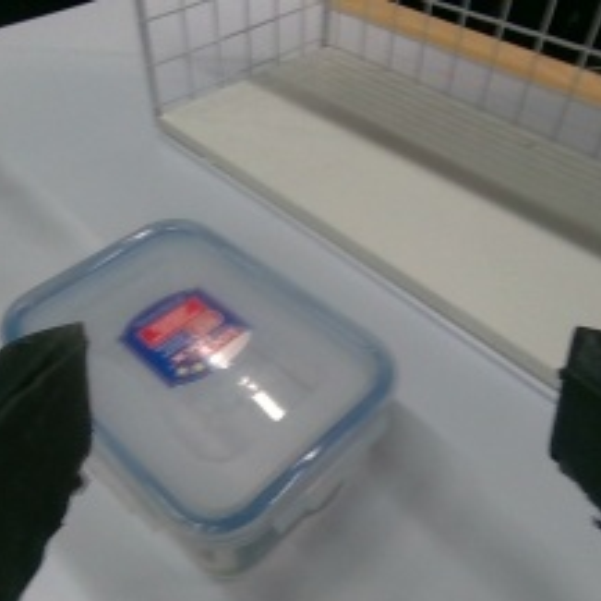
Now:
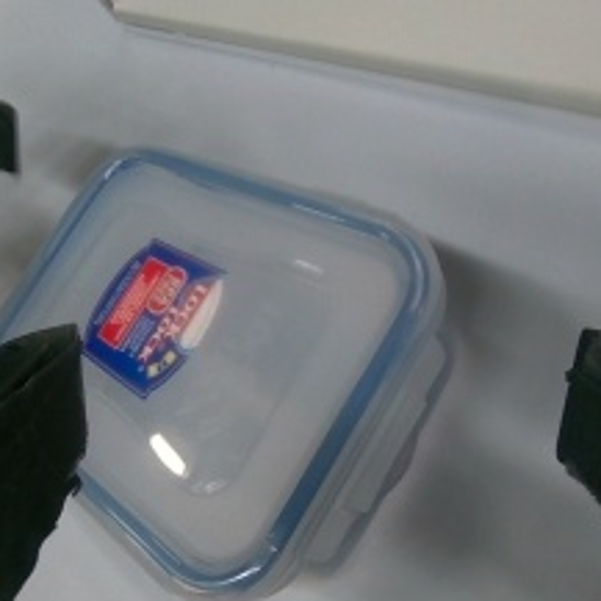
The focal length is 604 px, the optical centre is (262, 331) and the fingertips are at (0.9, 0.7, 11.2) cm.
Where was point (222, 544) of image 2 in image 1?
[213, 498]
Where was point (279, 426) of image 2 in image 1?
[272, 434]
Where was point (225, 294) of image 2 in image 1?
[251, 342]
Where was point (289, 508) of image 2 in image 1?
[270, 486]
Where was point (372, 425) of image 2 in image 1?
[336, 454]
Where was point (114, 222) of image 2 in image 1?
[162, 265]
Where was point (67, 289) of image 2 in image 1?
[107, 297]
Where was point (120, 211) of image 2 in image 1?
[167, 259]
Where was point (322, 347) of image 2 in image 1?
[314, 396]
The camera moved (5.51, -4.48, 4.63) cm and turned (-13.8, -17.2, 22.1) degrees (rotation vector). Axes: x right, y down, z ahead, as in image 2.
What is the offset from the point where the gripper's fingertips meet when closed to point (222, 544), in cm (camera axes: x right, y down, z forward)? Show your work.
Match in image 1: (213, 498)
Lens distortion: small
Corrected for the turn = (213, 498) rotated by (13.8, 17.2, -22.1) degrees = (431, 325)
Shift in y = 325 - 544 = -219 px
Pixels from centre = 325 - 331 = -6 px
Depth = (focal length * move down - pixels from centre * move ahead) / shift = (604 * (-4.48) - (-6) * 4.63) / (-219) = (-2705.92 - (-27.78)) / (-219) = -2678.14 / (-219) = 12.2 cm
Right of the camera = (x - centre x) * depth / focal length = (222 - 262) * 12.2 / 604 = -0.8 cm
Down from the camera = (y - centre y) * depth / focal length = (544 - 331) * 12.2 / 604 = 4.3 cm
Offset = (right, down, depth) - fingertips = (-0.8, 4.3, 12.2) - (0.9, 0.7, 11.2) = (-1.7, 3.6, 1.0) cm
Between the fingers? no
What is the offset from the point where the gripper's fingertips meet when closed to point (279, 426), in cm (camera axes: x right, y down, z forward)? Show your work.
Match in image 1: (272, 434)
Lens distortion: small
Corrected for the turn = (272, 434) rotated by (13.8, 17.2, -22.1) degrees = (467, 244)
Shift in x = 467 - 279 = 188 px
Pixels from centre = 467 - 262 = 205 px
Depth = (focal length * move right - pixels from centre * move ahead) / shift = (604 * 5.51 - 205 * 4.63) / 188 = (3328.04 - 949.15) / 188 = 2378.89 / 188 = 12.7 cm
Right of the camera = (x - centre x) * depth / focal length = (279 - 262) * 12.7 / 604 = 0.4 cm
Down from the camera = (y - centre y) * depth / focal length = (426 - 331) * 12.7 / 604 = 2.0 cm
Offset = (right, down, depth) - fingertips = (0.4, 2.0, 12.7) - (0.9, 0.7, 11.2) = (-0.5, 1.3, 1.5) cm
Between the fingers? maybe
